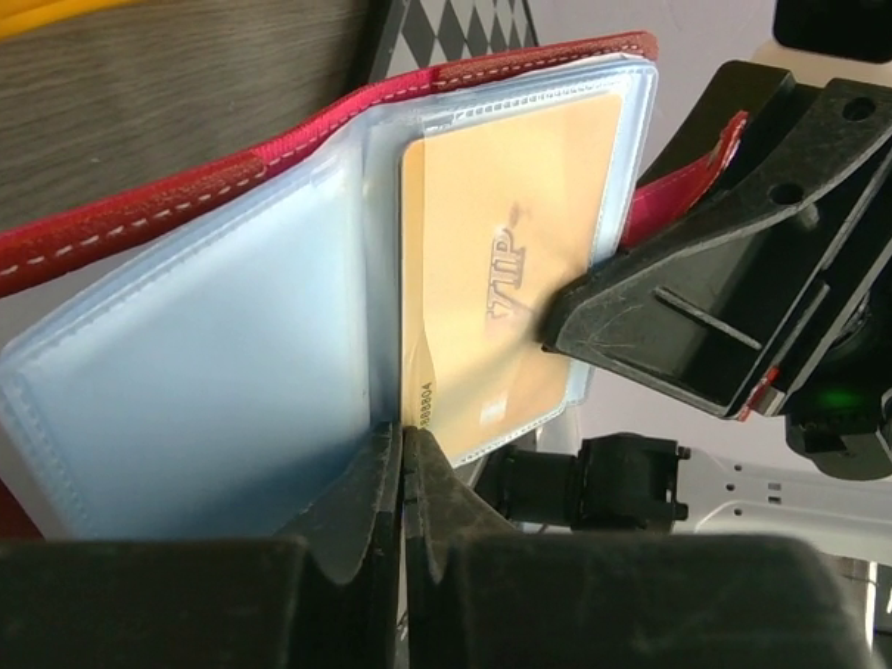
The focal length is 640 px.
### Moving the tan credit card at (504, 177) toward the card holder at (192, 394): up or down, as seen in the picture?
down

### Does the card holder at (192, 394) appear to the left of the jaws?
Yes.

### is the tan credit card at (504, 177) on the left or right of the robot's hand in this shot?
right

